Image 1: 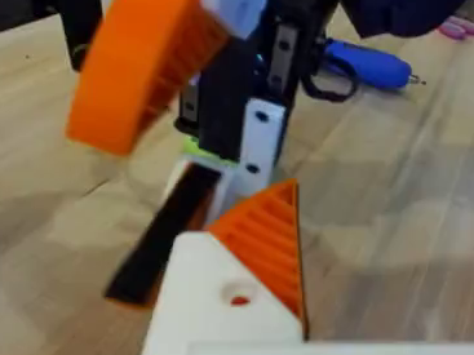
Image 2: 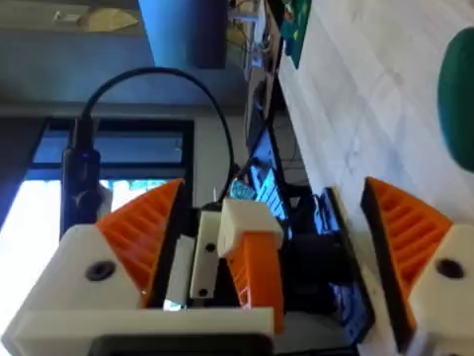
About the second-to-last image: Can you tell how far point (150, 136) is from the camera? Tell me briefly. 0.495 m, roughly.
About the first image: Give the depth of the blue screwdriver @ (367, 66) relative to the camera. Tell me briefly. Around 0.595 m.
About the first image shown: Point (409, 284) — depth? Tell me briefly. Roughly 0.358 m from the viewpoint.
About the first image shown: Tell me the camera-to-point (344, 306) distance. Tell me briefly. 0.340 m, roughly.
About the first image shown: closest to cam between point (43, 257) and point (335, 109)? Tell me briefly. Looks like point (43, 257).
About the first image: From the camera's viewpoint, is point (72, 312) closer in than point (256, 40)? no
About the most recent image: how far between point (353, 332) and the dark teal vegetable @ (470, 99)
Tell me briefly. The distance is about 0.320 m.
